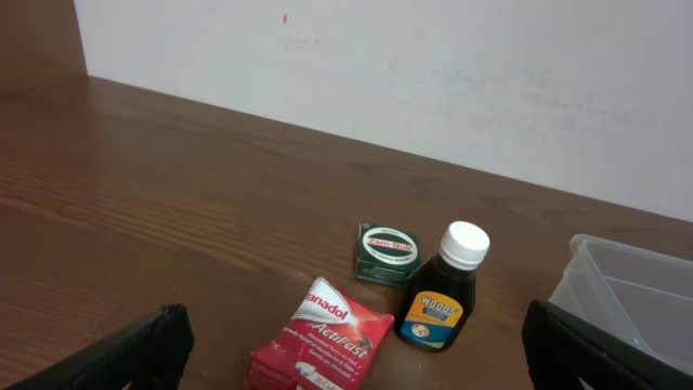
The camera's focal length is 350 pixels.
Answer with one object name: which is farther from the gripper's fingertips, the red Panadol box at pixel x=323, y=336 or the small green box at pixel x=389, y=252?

small green box

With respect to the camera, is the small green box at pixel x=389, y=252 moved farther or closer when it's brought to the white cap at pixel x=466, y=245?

closer

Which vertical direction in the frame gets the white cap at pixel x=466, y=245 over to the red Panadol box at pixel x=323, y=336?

down

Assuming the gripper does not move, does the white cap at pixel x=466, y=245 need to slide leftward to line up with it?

Yes

